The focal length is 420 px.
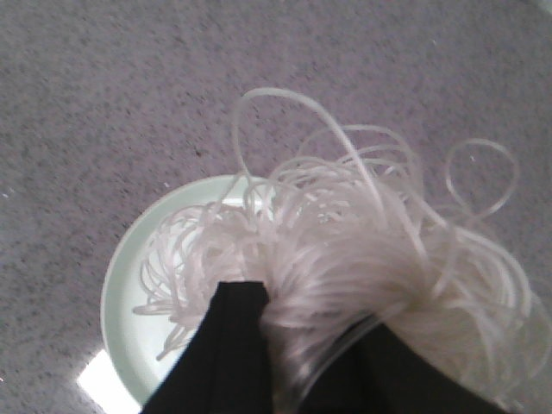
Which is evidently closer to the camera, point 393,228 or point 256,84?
point 393,228

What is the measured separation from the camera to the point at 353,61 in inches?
16.32

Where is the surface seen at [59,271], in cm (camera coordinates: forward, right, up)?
(33.5, -16.7, -5.8)

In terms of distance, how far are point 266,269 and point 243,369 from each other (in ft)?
0.169

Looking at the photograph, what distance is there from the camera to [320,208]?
5.71 inches

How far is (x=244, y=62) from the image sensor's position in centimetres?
42.0

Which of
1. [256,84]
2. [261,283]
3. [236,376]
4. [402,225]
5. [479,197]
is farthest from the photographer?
[256,84]

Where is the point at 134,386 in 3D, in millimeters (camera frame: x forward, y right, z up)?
(280, -91, -124)

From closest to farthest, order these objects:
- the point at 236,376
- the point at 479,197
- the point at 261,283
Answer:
the point at 236,376
the point at 261,283
the point at 479,197

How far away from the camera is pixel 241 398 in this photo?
0.225 feet

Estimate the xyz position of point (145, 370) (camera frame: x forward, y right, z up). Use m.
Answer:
(0.290, -0.087, -0.118)

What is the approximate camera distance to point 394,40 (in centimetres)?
42.4

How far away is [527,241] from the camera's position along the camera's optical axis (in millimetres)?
334

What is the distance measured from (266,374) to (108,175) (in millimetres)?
328

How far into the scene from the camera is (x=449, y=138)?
375 mm

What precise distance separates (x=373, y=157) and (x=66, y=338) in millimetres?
280

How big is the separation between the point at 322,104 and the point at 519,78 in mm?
187

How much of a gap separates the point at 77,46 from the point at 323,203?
1.297 ft

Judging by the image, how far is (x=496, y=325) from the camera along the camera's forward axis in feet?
0.432

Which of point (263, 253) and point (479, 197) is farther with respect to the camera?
point (479, 197)

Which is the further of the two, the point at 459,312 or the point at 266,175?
the point at 266,175

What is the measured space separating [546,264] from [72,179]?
0.390m

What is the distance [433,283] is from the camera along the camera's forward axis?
0.390ft
